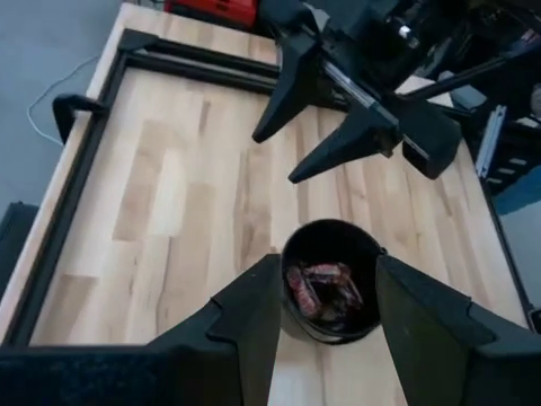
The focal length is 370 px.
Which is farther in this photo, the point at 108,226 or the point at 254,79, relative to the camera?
the point at 254,79

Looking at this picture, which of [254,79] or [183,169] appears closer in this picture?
[183,169]

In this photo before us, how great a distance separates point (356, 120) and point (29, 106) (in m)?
1.747

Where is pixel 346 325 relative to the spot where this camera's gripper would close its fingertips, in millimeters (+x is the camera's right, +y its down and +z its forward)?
(74, 128, 326)

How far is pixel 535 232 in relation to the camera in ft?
6.334

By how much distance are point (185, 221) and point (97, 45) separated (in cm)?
171.2

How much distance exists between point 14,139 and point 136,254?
1.324 metres

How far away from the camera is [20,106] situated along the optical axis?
5.191ft

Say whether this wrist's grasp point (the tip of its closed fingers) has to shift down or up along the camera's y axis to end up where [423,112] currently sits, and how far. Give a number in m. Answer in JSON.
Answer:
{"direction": "up", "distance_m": 0.079}

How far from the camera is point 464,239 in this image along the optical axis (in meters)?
0.651

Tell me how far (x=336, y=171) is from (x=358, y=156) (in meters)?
0.400

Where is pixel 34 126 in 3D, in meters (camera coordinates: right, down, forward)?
(-0.954, -0.308, 1.545)

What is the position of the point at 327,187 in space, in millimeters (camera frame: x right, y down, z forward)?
(101, -27, 639)

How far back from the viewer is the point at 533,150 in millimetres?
836

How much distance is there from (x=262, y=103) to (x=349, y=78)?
1.529 feet

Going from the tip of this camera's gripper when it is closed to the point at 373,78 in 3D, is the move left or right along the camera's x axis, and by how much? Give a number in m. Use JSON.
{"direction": "right", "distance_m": 0.053}

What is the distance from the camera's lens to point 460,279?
23.71 inches

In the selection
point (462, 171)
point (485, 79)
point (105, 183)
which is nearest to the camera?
point (105, 183)

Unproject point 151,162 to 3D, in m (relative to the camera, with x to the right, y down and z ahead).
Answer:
(-0.184, -0.062, 0.583)

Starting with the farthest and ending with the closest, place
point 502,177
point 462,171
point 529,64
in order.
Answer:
point 502,177
point 462,171
point 529,64

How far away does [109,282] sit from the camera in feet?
1.561

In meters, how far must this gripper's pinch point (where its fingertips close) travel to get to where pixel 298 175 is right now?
0.168

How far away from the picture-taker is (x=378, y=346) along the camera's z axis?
1.666 feet

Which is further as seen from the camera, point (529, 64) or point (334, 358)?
point (529, 64)

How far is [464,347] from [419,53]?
231mm

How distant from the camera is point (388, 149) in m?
0.259

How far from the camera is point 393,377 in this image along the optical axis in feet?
1.609
